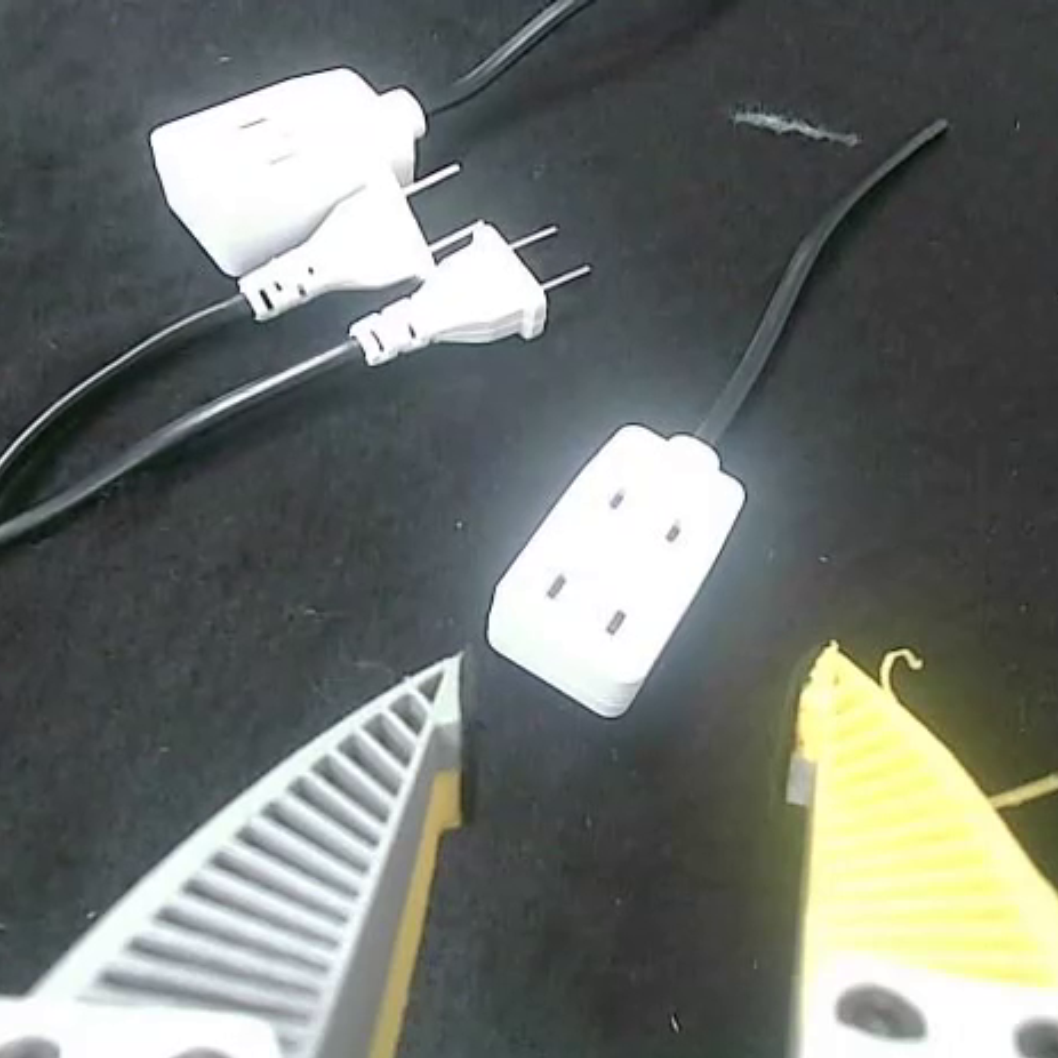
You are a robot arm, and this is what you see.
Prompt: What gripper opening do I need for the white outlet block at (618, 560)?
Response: 2.9 centimeters

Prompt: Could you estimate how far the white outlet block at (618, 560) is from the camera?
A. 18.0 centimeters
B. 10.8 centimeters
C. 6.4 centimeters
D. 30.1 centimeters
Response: A

